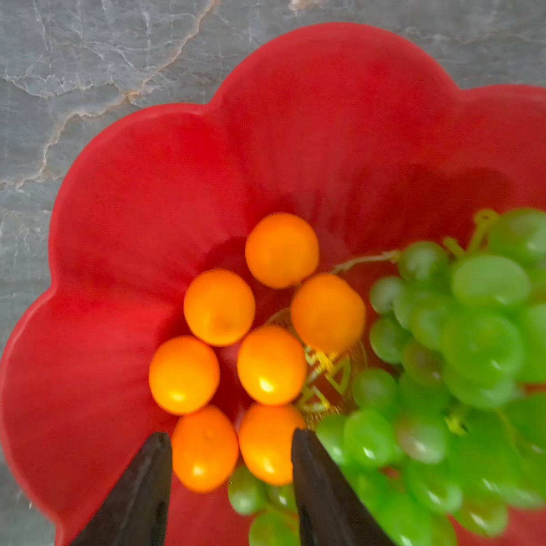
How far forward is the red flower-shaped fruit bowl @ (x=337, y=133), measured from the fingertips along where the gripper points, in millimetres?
74 mm.
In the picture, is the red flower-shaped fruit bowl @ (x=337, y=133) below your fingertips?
No.
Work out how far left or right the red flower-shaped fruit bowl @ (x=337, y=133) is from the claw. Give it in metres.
Right: 0.046 m.
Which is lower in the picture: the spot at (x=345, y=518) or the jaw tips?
The spot at (x=345, y=518).
